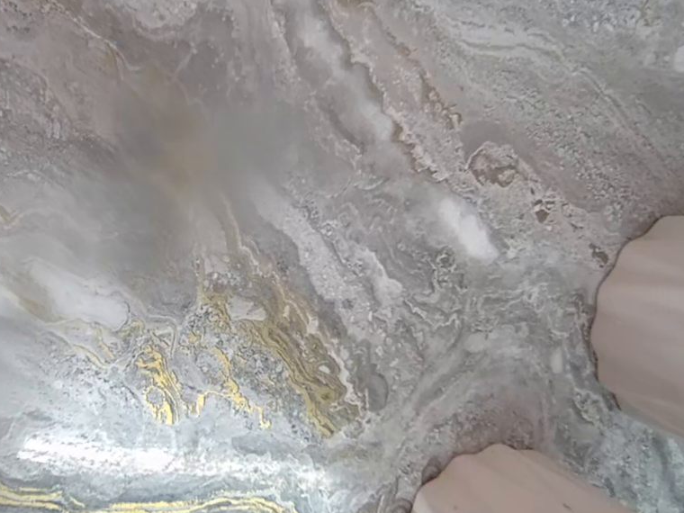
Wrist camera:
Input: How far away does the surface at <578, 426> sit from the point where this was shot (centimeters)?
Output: 29.7 cm.
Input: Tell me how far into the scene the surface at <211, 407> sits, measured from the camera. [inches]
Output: 9.1 in.
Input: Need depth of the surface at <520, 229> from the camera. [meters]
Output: 0.272 m.
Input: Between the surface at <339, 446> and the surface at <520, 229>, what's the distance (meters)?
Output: 0.112 m.
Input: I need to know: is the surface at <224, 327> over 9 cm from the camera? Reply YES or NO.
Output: YES.
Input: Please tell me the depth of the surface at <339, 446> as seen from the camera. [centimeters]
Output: 25.3 cm.
